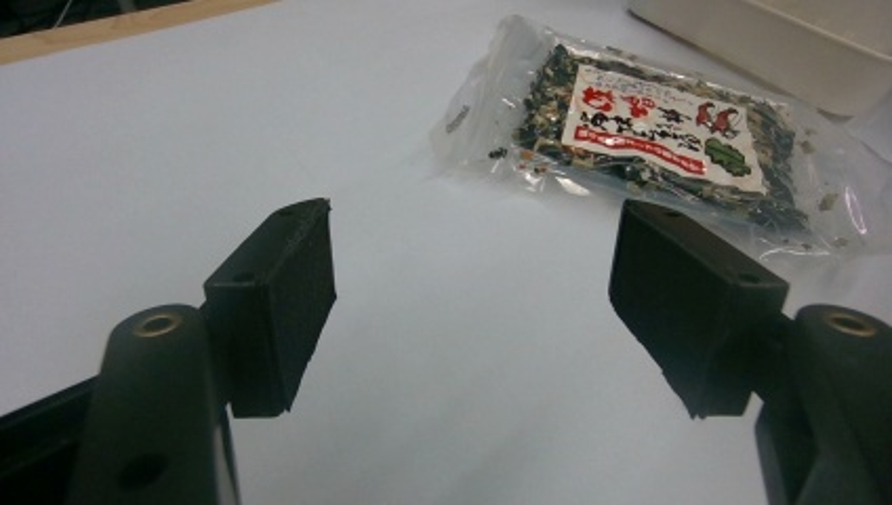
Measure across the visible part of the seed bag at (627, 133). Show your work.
Actual size ≈ 25.1 cm
Edge pixels: (464, 84), (857, 203)
Apparent size = √((857 - 464)² + (203 - 84)²) = 411 px
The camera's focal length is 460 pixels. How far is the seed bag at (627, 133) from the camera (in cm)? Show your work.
Distance from the camera = focal length × actual size / apparent size = 460 × 25.1 / 411 = 28.1 cm
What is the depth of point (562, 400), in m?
0.19
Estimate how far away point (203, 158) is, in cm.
25.3
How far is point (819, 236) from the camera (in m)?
0.24
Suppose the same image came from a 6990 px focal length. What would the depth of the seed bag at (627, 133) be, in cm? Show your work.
Distance from the camera = focal length × actual size / apparent size = 6990 × 25.1 / 411 = 426.9 cm
